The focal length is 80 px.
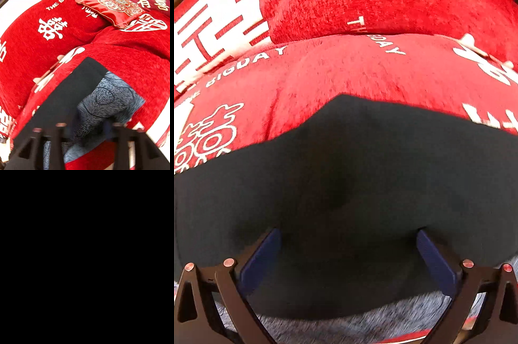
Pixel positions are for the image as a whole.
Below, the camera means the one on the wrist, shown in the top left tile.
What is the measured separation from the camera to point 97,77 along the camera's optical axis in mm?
133

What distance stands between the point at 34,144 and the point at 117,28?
51.5 centimetres

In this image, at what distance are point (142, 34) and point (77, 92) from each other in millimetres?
318

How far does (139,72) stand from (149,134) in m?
0.119

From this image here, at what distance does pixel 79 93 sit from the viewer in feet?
0.462

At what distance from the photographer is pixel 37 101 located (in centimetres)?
29.8

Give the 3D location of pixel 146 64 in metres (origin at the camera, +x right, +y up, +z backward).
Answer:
(0.138, 0.048, -0.138)

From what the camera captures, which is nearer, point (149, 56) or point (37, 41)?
point (149, 56)

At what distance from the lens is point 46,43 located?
367 mm

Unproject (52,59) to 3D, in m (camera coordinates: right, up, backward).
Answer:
(-0.187, 0.149, -0.421)

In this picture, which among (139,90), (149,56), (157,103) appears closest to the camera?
(157,103)

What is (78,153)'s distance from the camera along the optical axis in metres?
0.096

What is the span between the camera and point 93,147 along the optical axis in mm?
94

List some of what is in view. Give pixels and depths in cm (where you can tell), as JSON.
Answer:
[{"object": "black pants", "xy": [67, 97], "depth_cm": 15.1}, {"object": "red embroidered cushion", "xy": [116, 12]}]

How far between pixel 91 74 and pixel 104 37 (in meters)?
0.344

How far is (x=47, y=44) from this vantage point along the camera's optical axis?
0.372 m

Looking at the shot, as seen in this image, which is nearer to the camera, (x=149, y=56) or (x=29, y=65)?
(x=149, y=56)

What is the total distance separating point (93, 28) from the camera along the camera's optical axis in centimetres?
42.1
